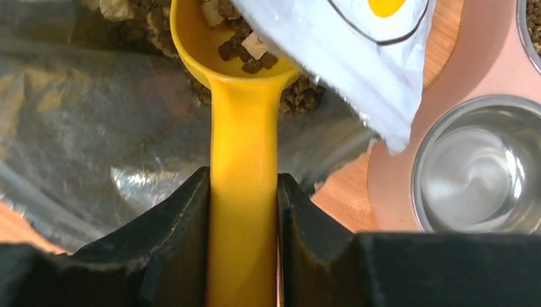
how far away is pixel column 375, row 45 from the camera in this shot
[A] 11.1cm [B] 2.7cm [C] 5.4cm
[A]
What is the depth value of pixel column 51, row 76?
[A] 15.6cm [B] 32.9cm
[A]
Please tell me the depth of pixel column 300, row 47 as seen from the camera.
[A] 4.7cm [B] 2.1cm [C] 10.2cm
[C]
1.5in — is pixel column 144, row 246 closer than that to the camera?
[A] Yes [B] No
[B]
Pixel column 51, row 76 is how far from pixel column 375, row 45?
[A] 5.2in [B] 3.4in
[A]
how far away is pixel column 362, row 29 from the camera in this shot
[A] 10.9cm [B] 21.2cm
[A]
